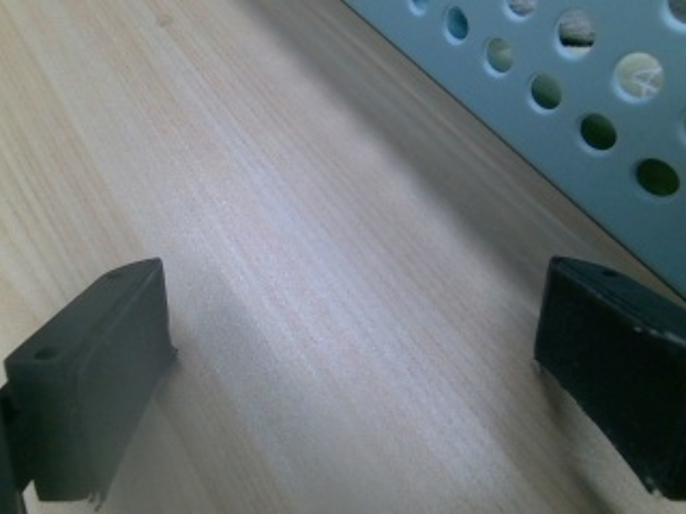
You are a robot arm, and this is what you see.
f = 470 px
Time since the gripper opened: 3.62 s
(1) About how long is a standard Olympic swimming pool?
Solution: 50 metres
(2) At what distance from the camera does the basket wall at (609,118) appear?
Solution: Roughly 0.100 m
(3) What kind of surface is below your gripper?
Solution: It is a pale surface with a wood-grain pattern.
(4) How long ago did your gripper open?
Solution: My gripper opened 3.62 seconds ago.
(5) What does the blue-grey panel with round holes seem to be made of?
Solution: Plastic or painted metal
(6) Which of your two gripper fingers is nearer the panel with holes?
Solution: The right one
